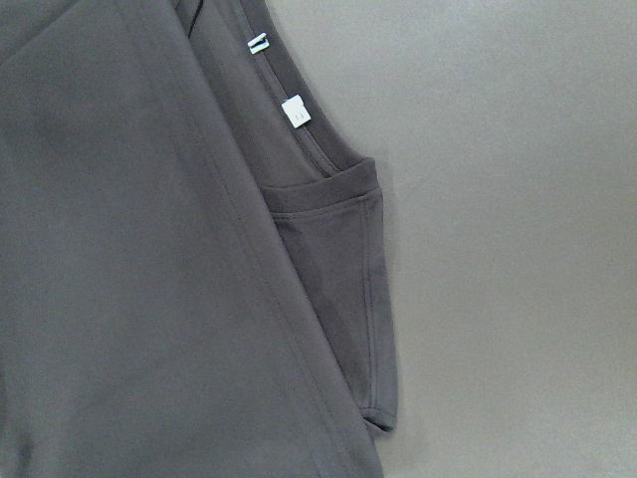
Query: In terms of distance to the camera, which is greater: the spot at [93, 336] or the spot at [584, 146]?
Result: It's the spot at [93, 336].
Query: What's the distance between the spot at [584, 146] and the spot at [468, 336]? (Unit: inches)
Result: I get 4.9 inches.
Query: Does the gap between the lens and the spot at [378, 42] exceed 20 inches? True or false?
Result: False
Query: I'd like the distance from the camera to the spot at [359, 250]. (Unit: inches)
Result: 11.2 inches, roughly.
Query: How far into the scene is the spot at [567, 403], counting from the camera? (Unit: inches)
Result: Close to 10.0 inches.
